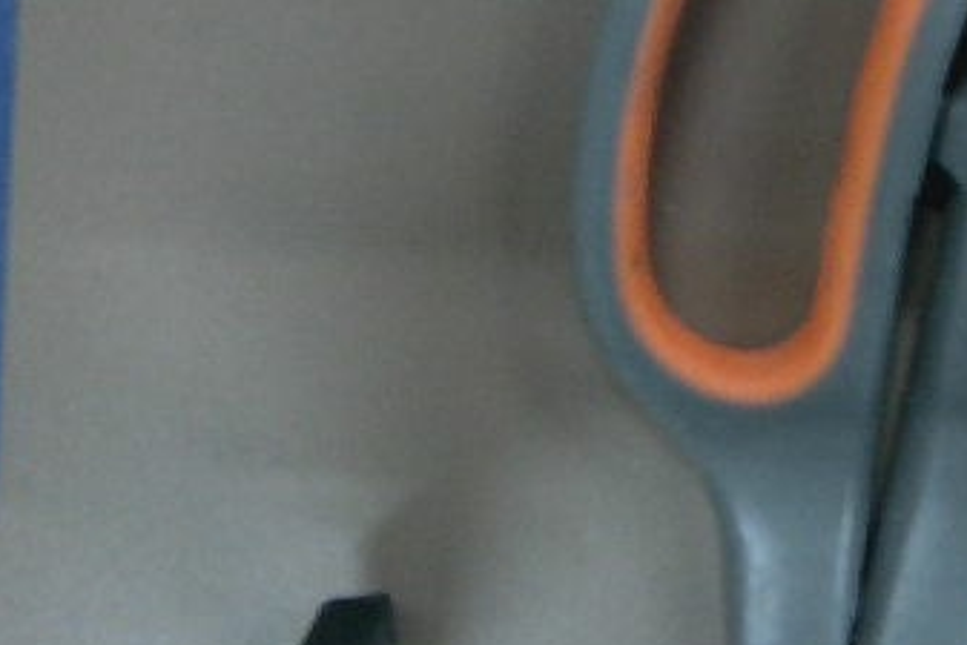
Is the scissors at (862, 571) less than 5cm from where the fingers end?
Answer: yes
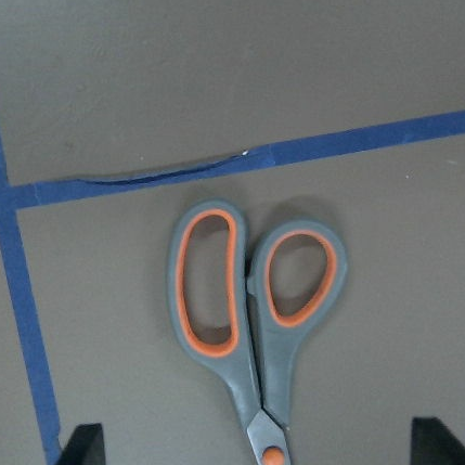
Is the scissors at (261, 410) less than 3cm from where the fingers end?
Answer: no
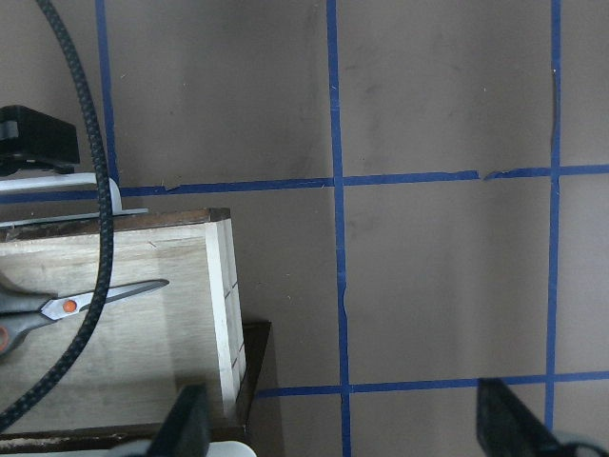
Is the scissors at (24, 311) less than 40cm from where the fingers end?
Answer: yes
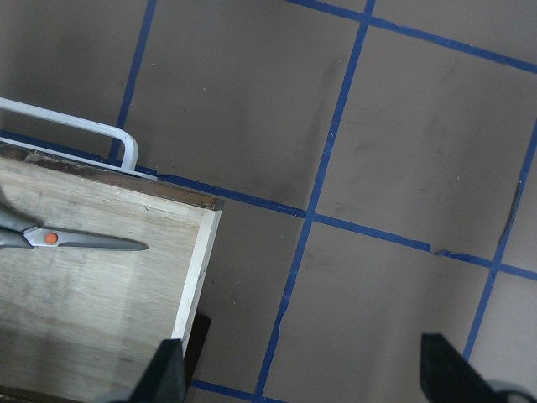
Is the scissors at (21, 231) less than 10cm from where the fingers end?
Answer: no
